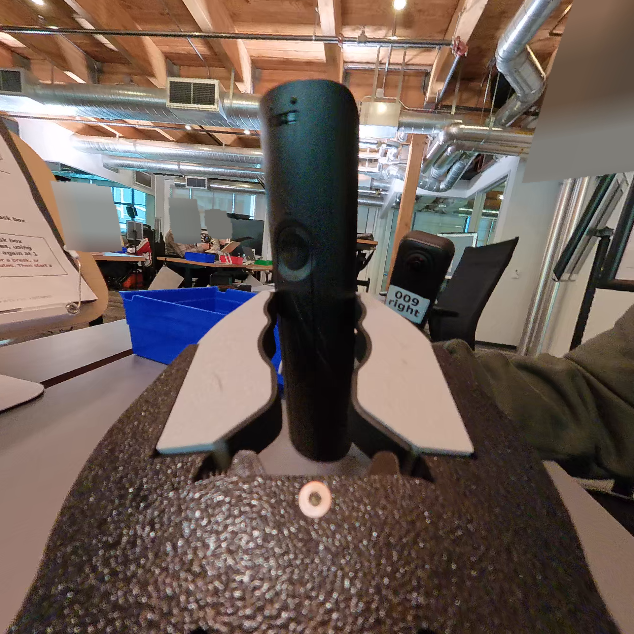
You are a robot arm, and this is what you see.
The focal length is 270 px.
Operator: Any idea how far the spot at (5, 25) is from the spot at (483, 127) (m)? Use a full sentence.
Robot: Measured in 3D, the distance from the spot at (5, 25) to the spot at (483, 127) is 5.11 m.
Operator: Please tell me whether the spot at (571, 457) or the spot at (387, 51) is farther from the camera. Use a full sentence.
Robot: Given the spot at (571, 457) and the spot at (387, 51), the farther one from the lens is the spot at (387, 51).
Operator: Of the spot at (168, 95) and the spot at (475, 188), which has the smaller depth? Use a full sentence.
Robot: Depth-wise, of the spot at (168, 95) and the spot at (475, 188), the nearer is the spot at (168, 95).
